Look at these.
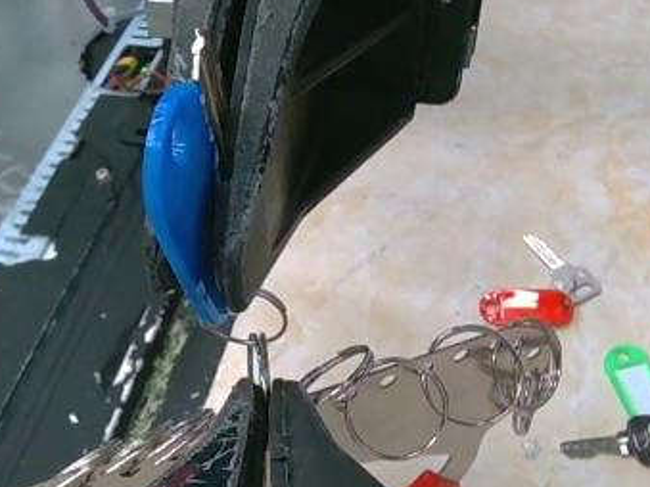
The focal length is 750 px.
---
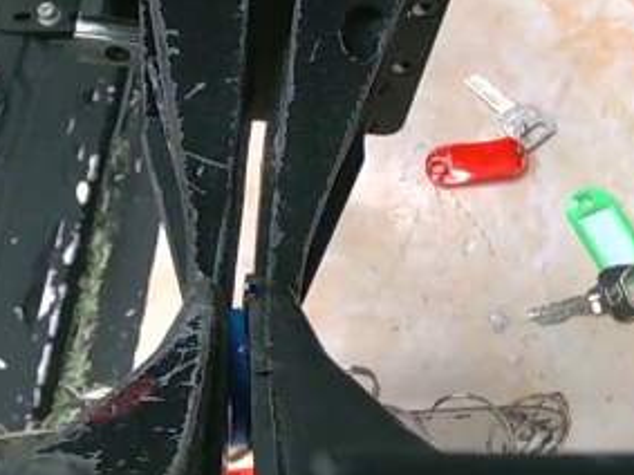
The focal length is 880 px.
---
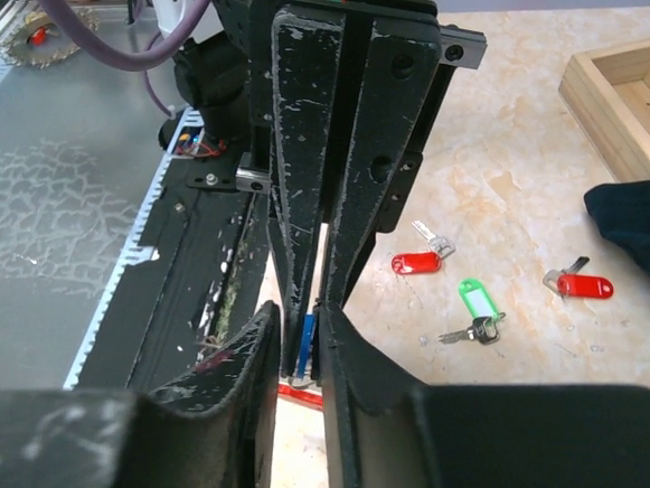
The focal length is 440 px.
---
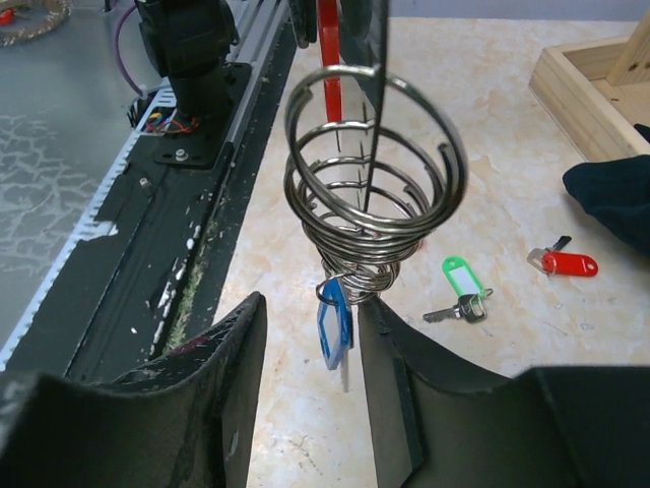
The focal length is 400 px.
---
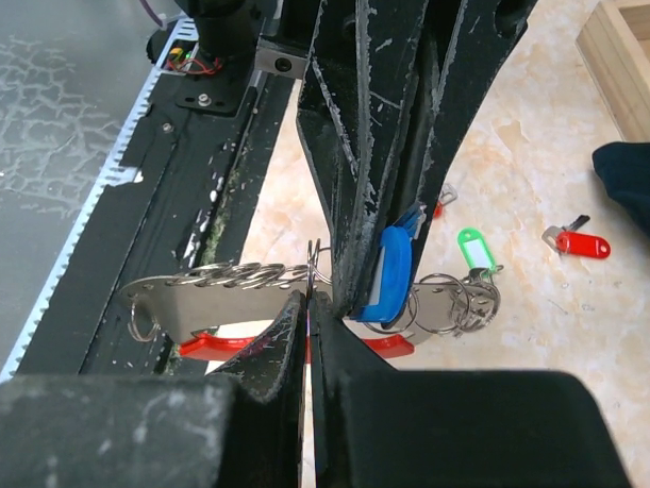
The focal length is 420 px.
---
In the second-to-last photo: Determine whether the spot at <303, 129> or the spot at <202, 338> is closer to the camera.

The spot at <202, 338>.

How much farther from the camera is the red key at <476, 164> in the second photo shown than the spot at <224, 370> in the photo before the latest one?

0.343 metres.

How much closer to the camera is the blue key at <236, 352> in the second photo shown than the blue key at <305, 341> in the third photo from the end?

0.040 metres.

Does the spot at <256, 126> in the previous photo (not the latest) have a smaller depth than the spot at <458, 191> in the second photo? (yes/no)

No.

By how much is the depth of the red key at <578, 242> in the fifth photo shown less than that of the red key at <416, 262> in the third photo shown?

0.060 metres.

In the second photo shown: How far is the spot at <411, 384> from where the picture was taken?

0.389 metres.

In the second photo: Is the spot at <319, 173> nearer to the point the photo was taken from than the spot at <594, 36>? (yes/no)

Yes.

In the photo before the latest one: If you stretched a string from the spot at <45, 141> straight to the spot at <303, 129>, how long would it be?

0.311 metres.

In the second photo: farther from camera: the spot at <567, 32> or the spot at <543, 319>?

The spot at <567, 32>.

